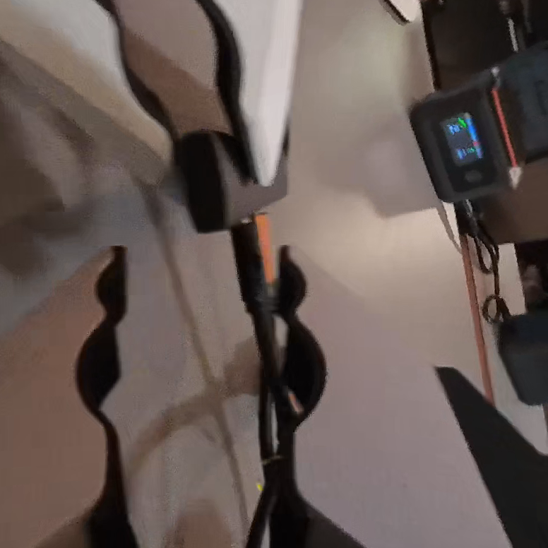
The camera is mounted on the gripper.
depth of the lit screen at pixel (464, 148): 41.0 centimeters.
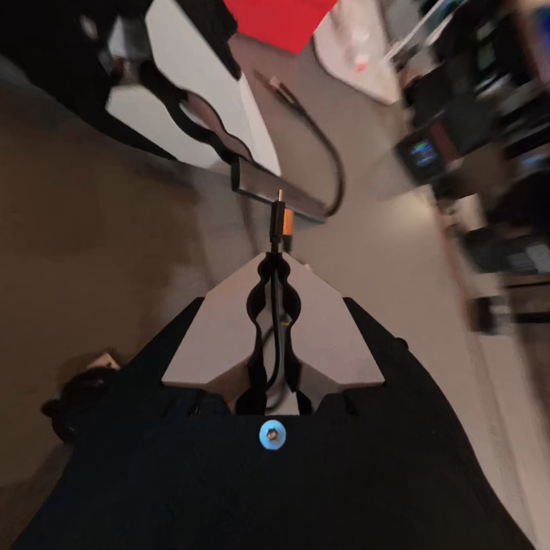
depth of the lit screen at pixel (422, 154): 32.7 centimeters.
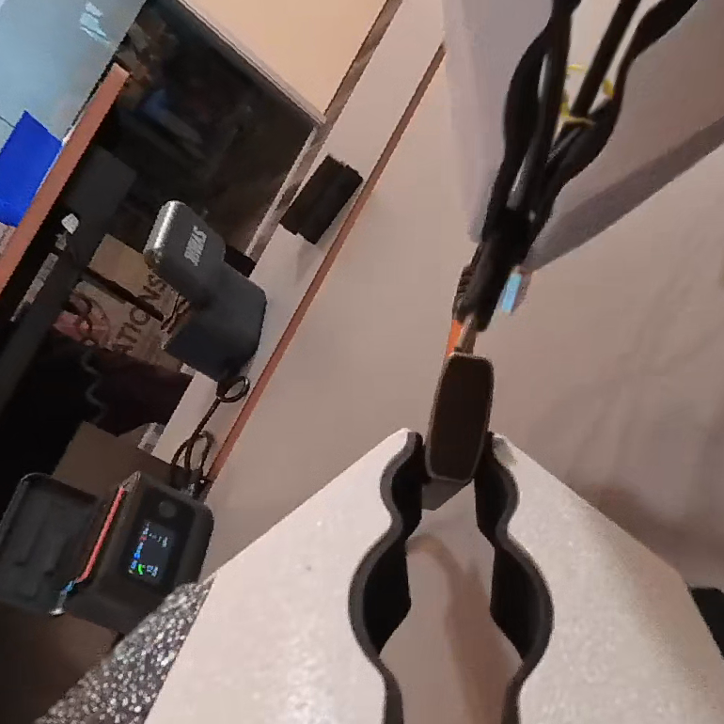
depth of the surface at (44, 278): 165.2 centimeters.
